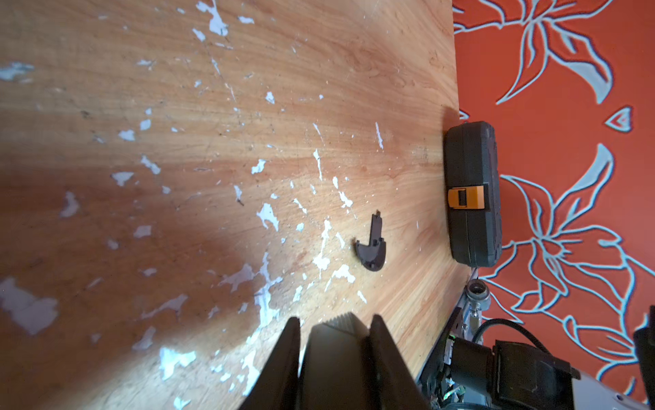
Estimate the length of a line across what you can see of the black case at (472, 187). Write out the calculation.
True size ~ 24.0 cm
Endpoints: (468, 123), (477, 266)
Size in the image = sqrt((477 - 468)**2 + (266 - 123)**2) = 143 px
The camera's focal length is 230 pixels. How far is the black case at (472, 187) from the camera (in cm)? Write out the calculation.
Distance from the camera = focal length * true size / size in the image = 230 * 24.0 / 143 = 38.6 cm
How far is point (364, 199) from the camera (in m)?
0.231
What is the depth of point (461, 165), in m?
0.406
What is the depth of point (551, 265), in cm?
53.3
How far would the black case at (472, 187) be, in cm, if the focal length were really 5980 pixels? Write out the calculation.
Distance from the camera = focal length * true size / size in the image = 5980 * 24.0 / 143 = 1003.6 cm
